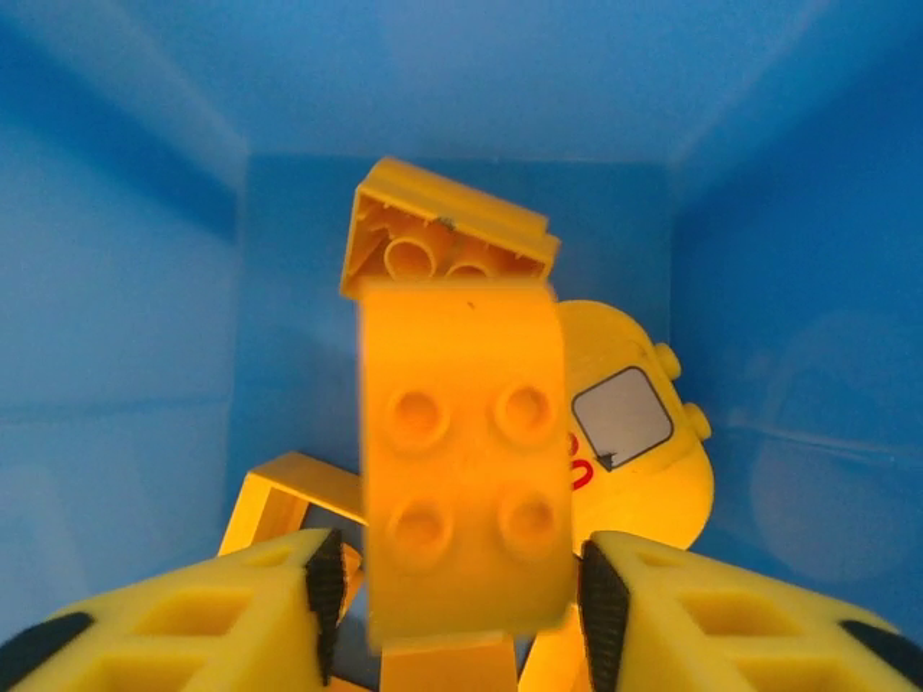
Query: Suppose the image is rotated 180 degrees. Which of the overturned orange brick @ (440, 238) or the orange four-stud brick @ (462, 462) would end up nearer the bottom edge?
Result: the overturned orange brick
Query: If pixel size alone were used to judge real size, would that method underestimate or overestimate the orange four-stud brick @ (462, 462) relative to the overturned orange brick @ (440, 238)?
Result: overestimate
